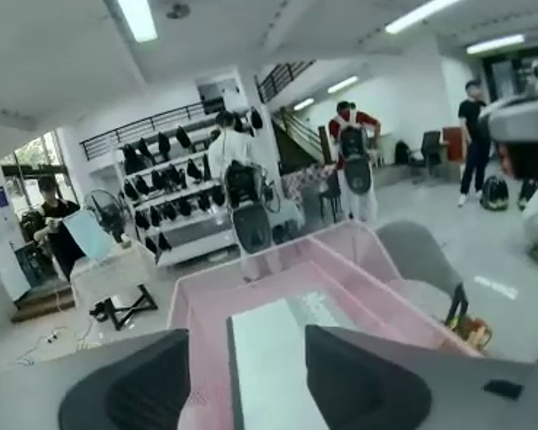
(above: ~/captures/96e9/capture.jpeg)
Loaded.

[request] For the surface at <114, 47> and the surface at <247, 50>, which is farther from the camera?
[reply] The surface at <247, 50>.
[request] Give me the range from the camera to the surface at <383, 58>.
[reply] 4.27 meters.
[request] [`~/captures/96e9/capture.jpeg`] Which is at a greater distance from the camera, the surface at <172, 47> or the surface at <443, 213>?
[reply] The surface at <443, 213>.
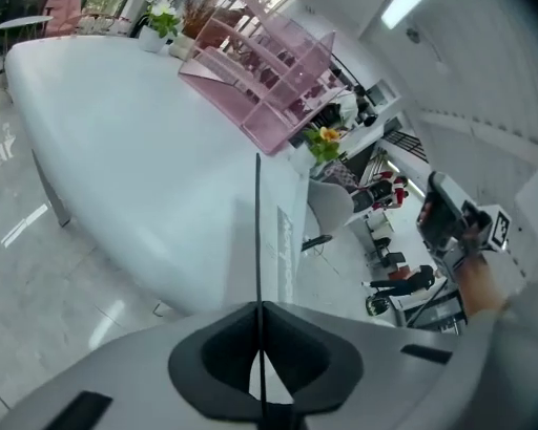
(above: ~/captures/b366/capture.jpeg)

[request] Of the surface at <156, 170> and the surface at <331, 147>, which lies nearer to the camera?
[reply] The surface at <156, 170>.
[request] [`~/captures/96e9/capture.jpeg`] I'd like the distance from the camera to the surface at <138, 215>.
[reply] 2.48 meters.
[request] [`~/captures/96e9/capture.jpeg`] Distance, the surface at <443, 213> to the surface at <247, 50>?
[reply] 3.71 meters.
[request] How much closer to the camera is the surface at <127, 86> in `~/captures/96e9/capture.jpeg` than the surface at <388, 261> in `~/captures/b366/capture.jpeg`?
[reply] 1.06 meters.
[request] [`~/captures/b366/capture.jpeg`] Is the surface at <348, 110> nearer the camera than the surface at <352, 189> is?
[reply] Yes.
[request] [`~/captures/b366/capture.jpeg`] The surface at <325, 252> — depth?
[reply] 2.25 meters.
